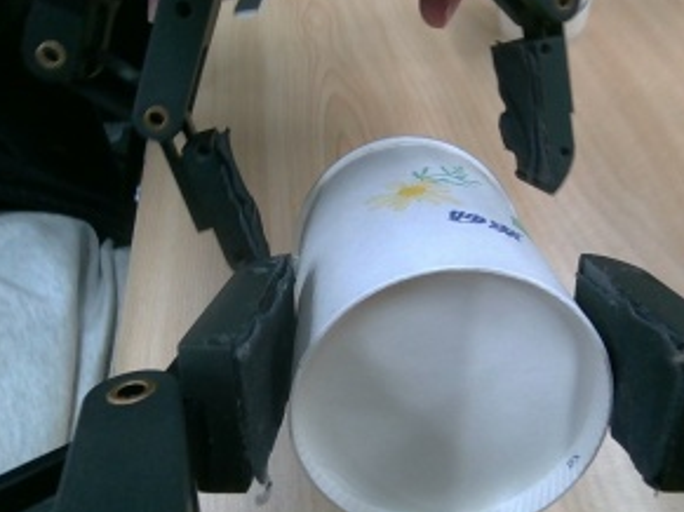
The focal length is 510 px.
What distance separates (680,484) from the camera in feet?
0.225

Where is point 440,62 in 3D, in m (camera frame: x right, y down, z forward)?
(0.063, -0.123, 0.320)

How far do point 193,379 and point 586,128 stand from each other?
254 millimetres

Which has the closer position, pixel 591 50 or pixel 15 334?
pixel 15 334

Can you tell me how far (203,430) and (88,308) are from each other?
0.770 ft

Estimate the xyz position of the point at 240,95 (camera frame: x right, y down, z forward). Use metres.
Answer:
(-0.066, -0.107, 0.351)

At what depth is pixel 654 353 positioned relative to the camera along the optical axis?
0.068 metres

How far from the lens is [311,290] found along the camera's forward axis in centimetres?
8.9

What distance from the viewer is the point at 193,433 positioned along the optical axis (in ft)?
0.234

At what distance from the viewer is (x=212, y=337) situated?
2.75 inches

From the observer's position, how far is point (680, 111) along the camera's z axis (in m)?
0.248

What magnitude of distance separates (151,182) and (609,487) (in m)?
0.284

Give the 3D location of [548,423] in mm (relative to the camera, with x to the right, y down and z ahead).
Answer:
(33, 27, 78)

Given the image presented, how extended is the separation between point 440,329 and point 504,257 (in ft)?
0.047

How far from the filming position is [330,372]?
0.255ft

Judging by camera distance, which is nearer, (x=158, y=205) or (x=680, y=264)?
(x=680, y=264)

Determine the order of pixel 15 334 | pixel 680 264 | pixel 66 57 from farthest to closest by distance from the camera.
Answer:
1. pixel 15 334
2. pixel 680 264
3. pixel 66 57

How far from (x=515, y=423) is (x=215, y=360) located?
4.7 centimetres

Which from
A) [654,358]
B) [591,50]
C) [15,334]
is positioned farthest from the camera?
[591,50]

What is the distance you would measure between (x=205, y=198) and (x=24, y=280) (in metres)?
0.187

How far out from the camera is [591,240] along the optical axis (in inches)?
8.60

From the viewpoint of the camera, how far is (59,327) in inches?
9.82
